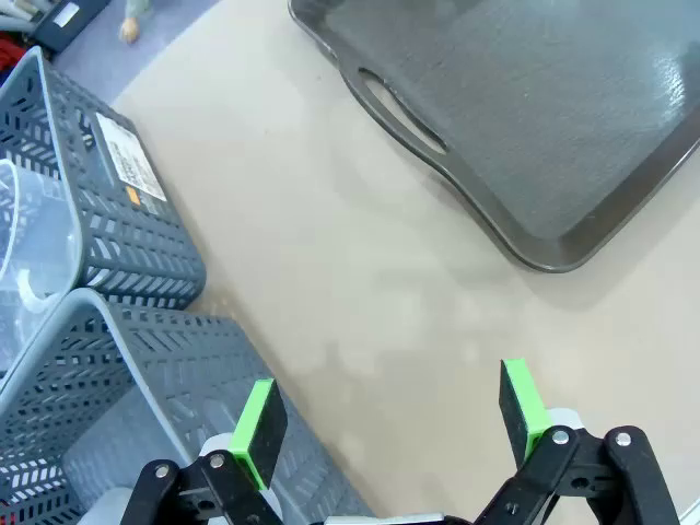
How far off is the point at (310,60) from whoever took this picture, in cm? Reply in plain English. Along the camera's viewing axis, the point at (310,60) is 27.8 cm out.
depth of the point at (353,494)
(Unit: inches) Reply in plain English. The distance between the lens and the point at (353,494) is 9.1 in.
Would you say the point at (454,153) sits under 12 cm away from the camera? no
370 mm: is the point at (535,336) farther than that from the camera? no
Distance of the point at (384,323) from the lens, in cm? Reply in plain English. Along the camera's viewing axis, the point at (384,323) is 24.7 cm out.
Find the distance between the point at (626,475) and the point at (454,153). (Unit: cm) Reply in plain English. The distance from the point at (626,475) to the point at (454,153) is 20.9 cm.
